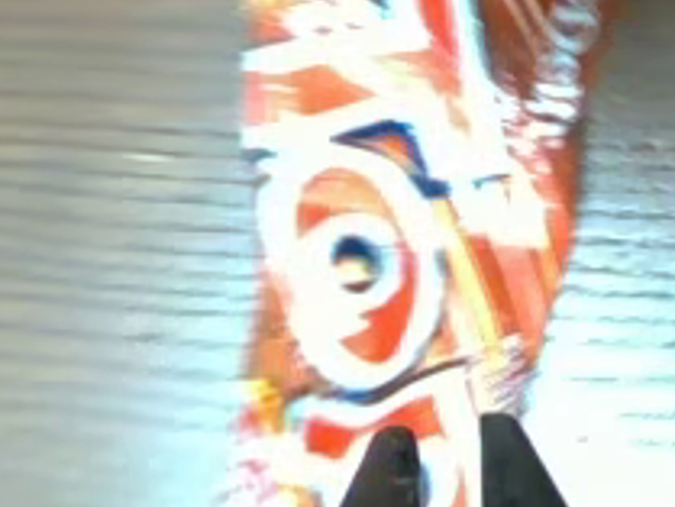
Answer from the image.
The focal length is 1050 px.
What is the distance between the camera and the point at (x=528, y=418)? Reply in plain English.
That's 161 millimetres.
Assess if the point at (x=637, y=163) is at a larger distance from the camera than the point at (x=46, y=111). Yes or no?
No.
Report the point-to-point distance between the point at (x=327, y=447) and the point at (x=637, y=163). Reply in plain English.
Close to 59 millimetres.
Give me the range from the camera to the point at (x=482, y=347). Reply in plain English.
Maybe 147 millimetres.
